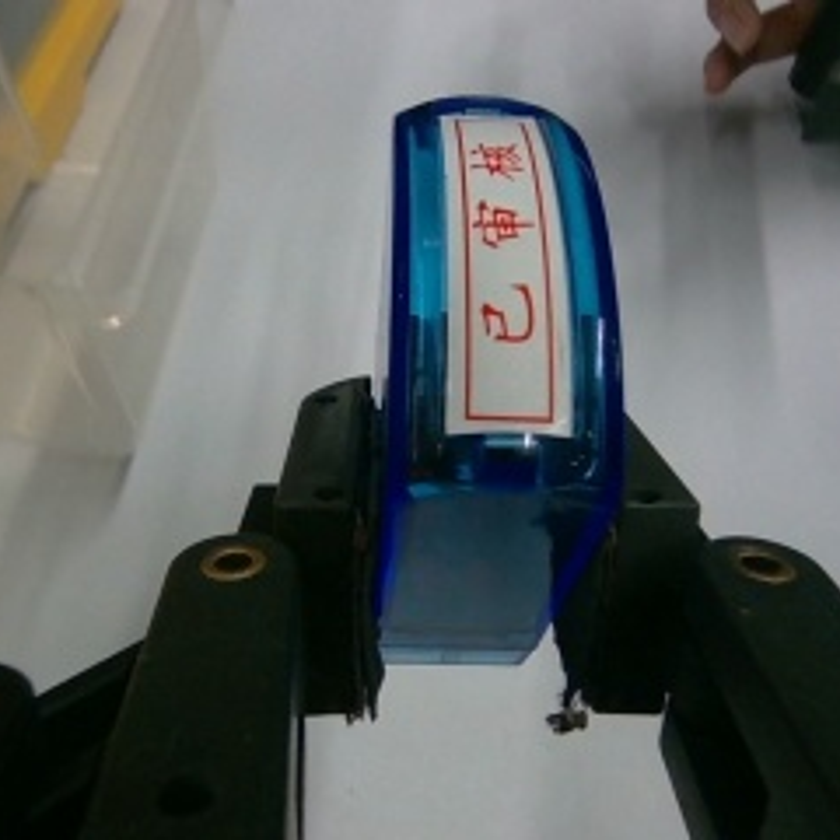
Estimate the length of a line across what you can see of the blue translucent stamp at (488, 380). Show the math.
Physical span ≈ 2.2 cm
Opposite edges: (387, 378), (621, 384)
Span in the image = √((621 - 387)² + (384 - 378)²) = 234 px
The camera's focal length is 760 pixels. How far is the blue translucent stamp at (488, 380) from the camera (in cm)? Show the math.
Depth = focal length × physical span / span in the image = 760 × 2.2 / 234 = 7.1 cm
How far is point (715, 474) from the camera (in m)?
0.25
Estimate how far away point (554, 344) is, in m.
0.07
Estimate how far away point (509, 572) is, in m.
0.08
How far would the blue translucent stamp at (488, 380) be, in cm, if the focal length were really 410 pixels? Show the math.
Depth = focal length × physical span / span in the image = 410 × 2.2 / 234 = 3.9 cm
